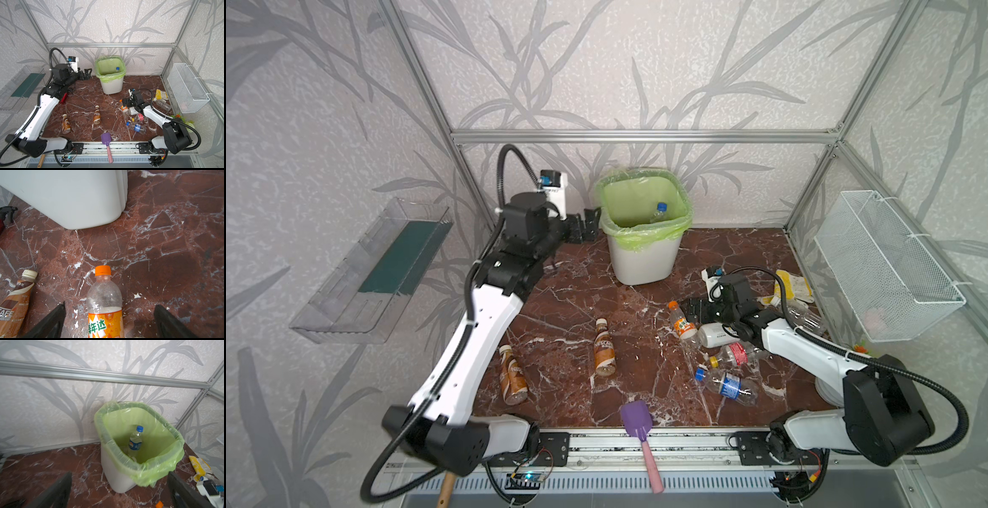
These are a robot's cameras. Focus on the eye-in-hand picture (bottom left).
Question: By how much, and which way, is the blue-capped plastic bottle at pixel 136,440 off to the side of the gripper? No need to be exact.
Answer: 81 millimetres to the right, approximately.

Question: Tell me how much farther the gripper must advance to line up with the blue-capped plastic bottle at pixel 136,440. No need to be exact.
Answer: Looks like 288 millimetres.

